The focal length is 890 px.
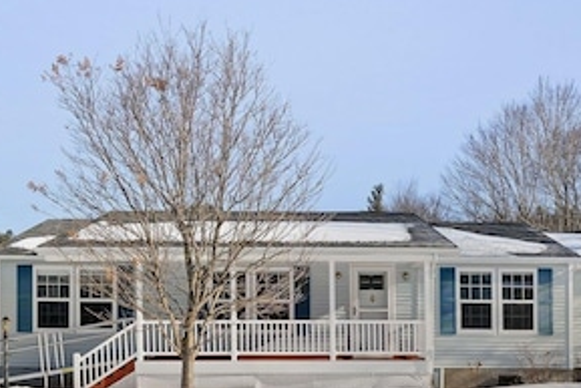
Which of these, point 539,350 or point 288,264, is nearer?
point 288,264

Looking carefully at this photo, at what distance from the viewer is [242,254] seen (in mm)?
11482

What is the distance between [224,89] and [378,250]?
727 centimetres

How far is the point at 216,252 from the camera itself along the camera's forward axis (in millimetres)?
11099

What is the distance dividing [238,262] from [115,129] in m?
2.38

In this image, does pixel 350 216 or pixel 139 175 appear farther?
pixel 350 216

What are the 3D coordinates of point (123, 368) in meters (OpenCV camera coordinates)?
(-3.13, 3.28, 16.49)

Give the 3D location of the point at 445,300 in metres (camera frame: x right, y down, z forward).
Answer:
(3.35, 2.32, 19.37)

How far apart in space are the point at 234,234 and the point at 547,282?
10.5 metres

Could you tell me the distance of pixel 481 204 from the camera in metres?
41.5

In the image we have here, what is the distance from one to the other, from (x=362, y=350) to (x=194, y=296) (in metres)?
7.29

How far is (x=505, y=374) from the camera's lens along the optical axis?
19.3m

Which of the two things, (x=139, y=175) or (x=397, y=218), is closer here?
(x=139, y=175)

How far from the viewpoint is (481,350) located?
1936 cm

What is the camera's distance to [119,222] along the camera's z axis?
38.4ft

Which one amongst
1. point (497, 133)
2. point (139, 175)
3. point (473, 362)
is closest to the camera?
point (139, 175)

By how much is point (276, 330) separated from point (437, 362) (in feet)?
13.1

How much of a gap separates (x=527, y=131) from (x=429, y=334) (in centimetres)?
2419

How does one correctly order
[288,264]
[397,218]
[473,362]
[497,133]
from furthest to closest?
[497,133]
[397,218]
[473,362]
[288,264]

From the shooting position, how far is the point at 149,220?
11.3m

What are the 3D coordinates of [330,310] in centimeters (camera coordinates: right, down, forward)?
(77, 225, 1713)

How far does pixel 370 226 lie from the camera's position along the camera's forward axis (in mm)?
21104

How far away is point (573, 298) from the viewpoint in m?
20.3
